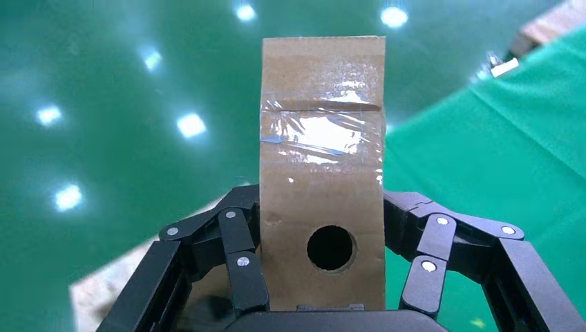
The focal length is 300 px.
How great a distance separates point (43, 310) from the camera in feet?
2.023

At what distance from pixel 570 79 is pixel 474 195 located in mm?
393

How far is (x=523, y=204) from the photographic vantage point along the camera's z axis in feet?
1.945

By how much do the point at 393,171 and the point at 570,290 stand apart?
363 mm

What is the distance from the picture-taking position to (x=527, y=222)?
22.76 inches

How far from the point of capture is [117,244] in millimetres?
674

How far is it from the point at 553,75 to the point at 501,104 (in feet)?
0.512

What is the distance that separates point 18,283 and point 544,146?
117.4cm

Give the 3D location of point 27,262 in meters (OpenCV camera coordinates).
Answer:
(-0.597, 0.208, 0.668)

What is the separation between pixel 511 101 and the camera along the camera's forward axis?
2.282 ft

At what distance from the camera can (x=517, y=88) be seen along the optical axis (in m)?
0.709

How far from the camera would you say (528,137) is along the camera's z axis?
651 millimetres

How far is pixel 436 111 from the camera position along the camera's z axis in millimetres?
712

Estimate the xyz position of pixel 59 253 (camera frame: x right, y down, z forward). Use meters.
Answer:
(-0.529, 0.189, 0.672)

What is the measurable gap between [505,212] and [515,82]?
0.340 metres

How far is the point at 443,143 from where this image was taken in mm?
672

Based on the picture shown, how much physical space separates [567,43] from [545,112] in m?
0.232

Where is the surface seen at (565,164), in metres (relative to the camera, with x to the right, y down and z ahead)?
(0.562, -0.010, 0.615)
